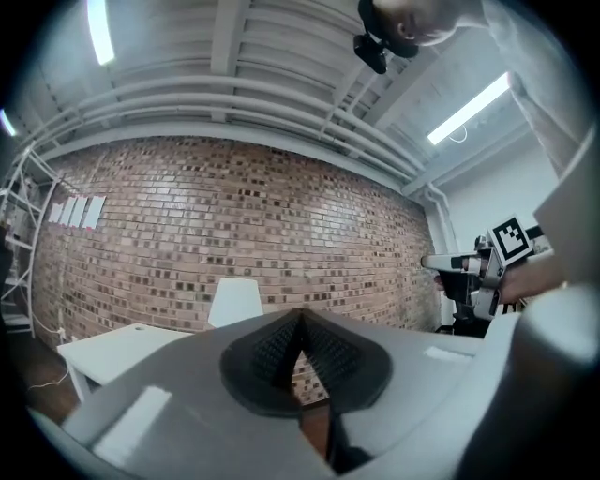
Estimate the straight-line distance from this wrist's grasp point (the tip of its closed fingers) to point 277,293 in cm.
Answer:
89.6

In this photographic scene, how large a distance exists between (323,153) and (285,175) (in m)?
0.692

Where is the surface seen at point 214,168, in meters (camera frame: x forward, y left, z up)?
(1.012, 0.712, 0.595)

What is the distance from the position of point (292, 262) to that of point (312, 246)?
218 mm

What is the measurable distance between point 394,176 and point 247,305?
281.9 cm

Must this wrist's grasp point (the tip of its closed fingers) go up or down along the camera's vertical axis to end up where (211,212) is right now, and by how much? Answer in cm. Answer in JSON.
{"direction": "up", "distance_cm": 24.6}

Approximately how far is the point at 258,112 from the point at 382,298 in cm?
237.4

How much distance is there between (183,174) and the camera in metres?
0.900

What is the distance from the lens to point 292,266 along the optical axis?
3.345 feet

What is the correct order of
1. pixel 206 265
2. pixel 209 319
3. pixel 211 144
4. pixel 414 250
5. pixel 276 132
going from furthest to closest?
1. pixel 414 250
2. pixel 276 132
3. pixel 211 144
4. pixel 206 265
5. pixel 209 319

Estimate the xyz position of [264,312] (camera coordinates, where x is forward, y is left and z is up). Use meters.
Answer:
(0.865, 0.228, -0.490)

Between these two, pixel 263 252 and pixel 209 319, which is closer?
pixel 209 319

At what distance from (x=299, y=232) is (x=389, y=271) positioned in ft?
3.615

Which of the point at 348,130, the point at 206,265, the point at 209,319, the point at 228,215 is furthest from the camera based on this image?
the point at 348,130

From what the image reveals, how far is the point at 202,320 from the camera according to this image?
28.05 inches

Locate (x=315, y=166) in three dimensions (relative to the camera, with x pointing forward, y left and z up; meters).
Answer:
(1.415, -0.173, 0.780)

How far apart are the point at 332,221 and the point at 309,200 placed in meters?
0.284

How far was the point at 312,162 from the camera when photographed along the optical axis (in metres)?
1.420

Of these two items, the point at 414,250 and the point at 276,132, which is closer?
the point at 276,132

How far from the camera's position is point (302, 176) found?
130.3 centimetres

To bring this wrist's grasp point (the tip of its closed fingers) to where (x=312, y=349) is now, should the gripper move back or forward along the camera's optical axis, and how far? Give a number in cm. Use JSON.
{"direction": "back", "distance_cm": 1.9}

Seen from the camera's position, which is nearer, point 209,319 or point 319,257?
point 209,319

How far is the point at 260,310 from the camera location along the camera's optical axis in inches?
19.21

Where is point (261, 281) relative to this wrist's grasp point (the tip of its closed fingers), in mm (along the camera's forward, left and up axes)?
(806, 265, -235)

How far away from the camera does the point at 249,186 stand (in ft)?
3.547

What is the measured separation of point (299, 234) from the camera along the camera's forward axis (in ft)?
3.658

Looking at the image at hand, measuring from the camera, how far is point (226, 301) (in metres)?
0.424
